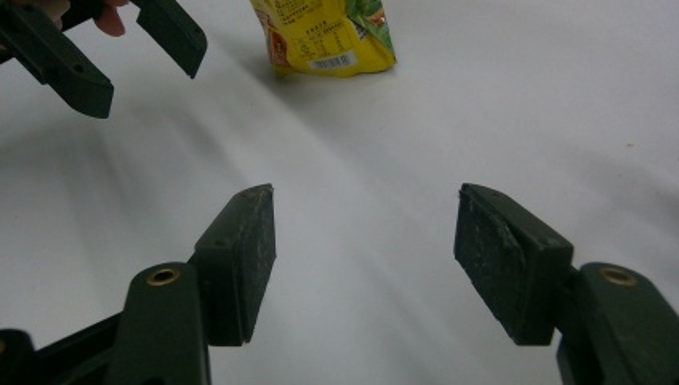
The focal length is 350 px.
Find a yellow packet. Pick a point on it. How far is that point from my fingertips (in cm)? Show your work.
Where the fingertips would meet: at (366, 219), depth ~ 11.2 cm
Yellow packet: at (329, 39), depth ~ 22.7 cm
Forward = object depth - fingertip depth = 22.7 - 11.2 = 11.5 cm
Right of the fingertips ~ -1.5 cm
Down from the fingertips ~ -10.9 cm
Straight-line distance = sqrt(forward**2 + right**2 + down**2) = sqrt(11.5**2 + (-1.5)**2 + (-10.9)**2) = 15.9 cm
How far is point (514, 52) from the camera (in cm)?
23.9
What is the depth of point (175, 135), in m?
0.267
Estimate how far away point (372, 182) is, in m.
0.204
